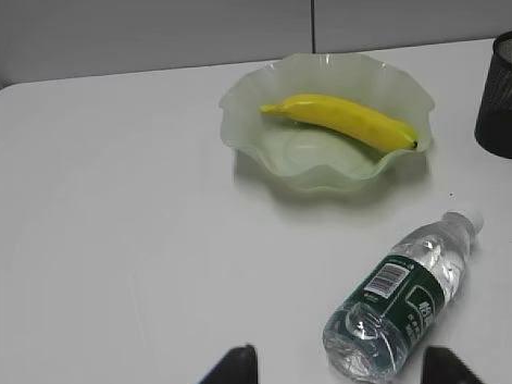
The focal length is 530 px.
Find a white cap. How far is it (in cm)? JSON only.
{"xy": [467, 211], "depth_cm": 46.1}
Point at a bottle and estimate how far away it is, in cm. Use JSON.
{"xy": [373, 332], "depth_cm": 35.1}
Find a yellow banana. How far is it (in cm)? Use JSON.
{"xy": [363, 124], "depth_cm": 53.2}
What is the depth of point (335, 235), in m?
0.48
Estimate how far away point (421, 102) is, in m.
0.54
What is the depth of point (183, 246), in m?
0.48
